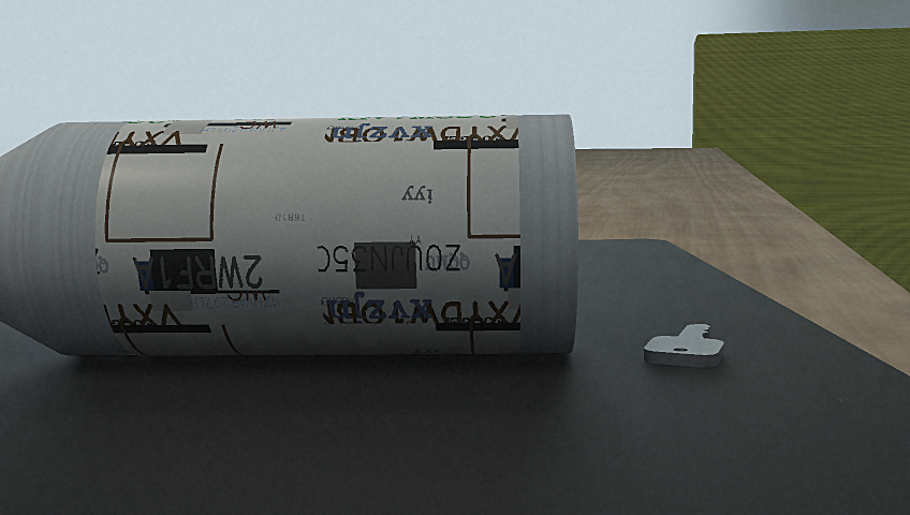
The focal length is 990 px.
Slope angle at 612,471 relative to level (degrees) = 0
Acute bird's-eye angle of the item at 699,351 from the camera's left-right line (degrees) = 67
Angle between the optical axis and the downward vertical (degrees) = 82
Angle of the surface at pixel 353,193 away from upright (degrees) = 28
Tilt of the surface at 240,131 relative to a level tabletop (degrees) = 24
